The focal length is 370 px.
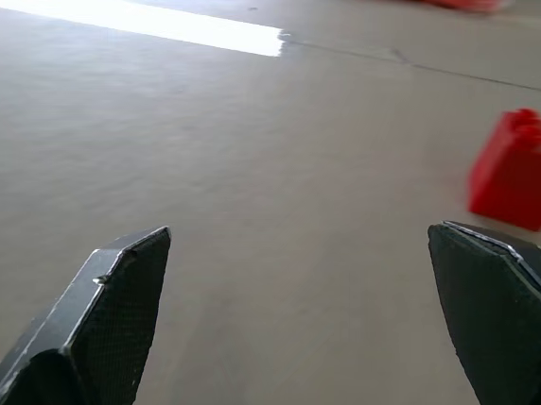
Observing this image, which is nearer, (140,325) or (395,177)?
(140,325)

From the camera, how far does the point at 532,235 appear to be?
0.17m

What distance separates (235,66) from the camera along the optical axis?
25.3cm

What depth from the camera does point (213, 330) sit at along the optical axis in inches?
4.52

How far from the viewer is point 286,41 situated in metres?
0.29

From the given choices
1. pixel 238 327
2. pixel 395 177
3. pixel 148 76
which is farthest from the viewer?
pixel 148 76

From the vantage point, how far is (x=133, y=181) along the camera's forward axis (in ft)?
0.54

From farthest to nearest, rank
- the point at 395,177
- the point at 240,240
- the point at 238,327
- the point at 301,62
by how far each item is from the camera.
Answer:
the point at 301,62
the point at 395,177
the point at 240,240
the point at 238,327

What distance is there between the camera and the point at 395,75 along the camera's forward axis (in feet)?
0.89

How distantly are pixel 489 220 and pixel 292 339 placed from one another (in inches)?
4.42

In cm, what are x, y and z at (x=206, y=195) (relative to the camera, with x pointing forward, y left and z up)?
(16.2, 2.8, 0.3)

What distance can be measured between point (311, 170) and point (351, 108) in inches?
2.75

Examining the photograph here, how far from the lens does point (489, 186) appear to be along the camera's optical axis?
164mm

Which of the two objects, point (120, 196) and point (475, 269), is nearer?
point (475, 269)

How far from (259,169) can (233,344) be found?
0.288ft

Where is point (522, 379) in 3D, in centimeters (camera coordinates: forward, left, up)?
(6.3, -4.2, -3.0)

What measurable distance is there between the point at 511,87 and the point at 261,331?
0.27 m

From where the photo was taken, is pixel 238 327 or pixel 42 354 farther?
pixel 238 327

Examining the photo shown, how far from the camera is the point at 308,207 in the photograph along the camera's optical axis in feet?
0.53

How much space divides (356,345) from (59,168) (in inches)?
5.62

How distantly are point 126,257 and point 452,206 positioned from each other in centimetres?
15.2

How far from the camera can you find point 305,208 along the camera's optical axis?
0.531ft

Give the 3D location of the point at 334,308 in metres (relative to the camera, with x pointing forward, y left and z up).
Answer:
(0.126, -0.021, -0.035)
